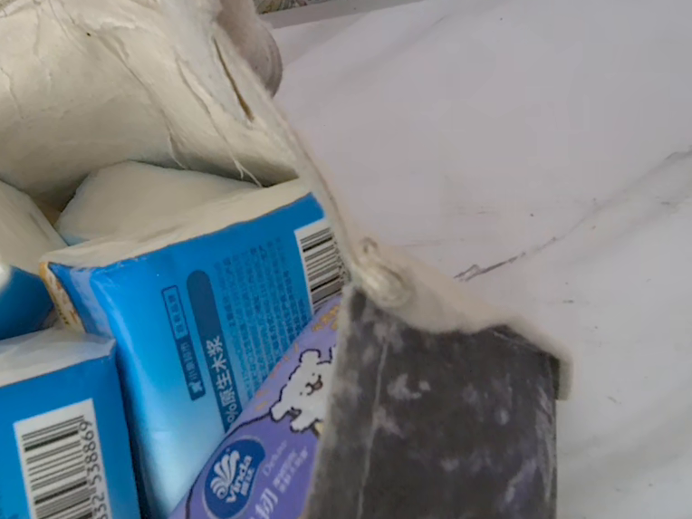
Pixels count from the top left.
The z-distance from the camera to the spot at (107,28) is 21 centimetres.
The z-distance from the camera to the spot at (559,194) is 41 centimetres.
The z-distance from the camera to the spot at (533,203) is 41 centimetres.
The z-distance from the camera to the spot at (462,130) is 44 centimetres.
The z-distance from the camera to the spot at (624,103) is 42 centimetres.
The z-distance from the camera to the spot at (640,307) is 37 centimetres.
